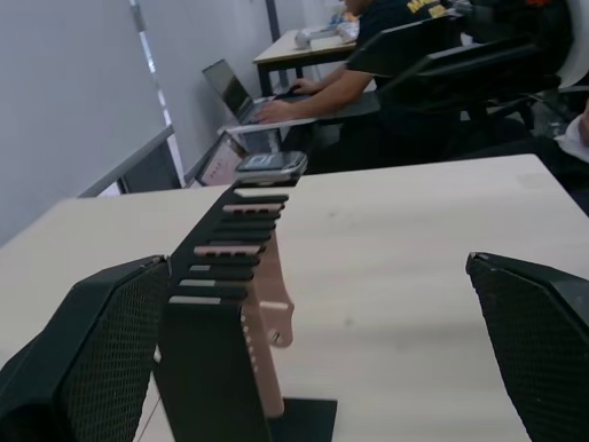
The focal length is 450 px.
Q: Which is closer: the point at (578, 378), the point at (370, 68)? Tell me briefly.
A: The point at (578, 378).
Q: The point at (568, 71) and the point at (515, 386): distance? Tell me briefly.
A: Roughly 21.7 centimeters in a straight line.
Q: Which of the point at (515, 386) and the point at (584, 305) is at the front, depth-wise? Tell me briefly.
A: That would be the point at (584, 305).
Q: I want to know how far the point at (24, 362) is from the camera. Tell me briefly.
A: 6.1 centimeters or so.
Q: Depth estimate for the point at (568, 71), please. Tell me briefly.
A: The point at (568, 71) sits about 24.3 centimeters away.
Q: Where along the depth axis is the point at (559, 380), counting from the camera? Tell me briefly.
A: Estimated at 7.3 centimeters.
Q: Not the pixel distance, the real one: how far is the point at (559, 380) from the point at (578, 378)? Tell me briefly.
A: They're about 0.5 centimeters apart.
